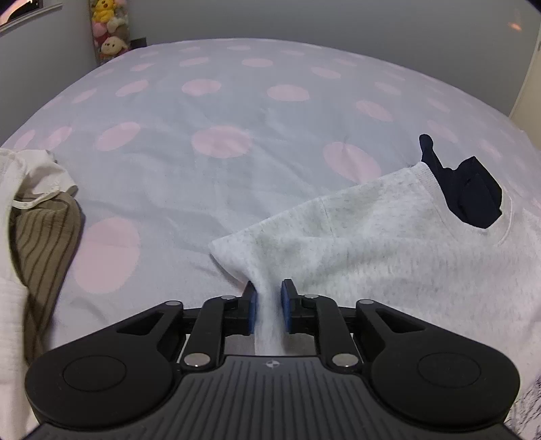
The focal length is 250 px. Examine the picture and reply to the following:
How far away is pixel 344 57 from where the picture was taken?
1.952 feet

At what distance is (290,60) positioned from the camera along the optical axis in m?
0.500

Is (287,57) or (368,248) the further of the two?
(287,57)

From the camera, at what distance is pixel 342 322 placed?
8.1 centimetres

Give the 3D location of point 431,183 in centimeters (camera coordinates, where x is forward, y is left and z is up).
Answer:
(19.3, -15.1, 4.0)

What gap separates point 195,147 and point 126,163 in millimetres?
81

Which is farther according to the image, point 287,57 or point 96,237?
point 287,57

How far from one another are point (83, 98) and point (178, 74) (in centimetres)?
22.9

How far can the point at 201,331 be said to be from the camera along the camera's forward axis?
0.075 m

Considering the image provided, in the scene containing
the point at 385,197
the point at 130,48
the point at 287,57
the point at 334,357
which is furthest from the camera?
the point at 130,48

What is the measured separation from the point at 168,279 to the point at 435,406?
0.169 m

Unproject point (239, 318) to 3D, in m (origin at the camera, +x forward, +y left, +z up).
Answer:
(0.094, 0.011, -0.037)

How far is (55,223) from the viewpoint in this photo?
15.5cm

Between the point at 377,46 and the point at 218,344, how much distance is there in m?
1.632

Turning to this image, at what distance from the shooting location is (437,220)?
0.603 ft

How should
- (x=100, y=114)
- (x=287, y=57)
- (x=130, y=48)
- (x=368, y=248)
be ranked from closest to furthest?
(x=368, y=248) → (x=100, y=114) → (x=287, y=57) → (x=130, y=48)

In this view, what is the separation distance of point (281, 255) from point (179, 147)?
0.179 m

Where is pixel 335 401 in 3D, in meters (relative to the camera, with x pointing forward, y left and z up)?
(0.045, -0.015, -0.040)

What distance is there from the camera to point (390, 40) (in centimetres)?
102.5

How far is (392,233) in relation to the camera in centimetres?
17.8

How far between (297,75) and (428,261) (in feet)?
1.391

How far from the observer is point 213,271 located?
0.562ft

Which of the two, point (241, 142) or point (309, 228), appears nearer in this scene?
point (309, 228)
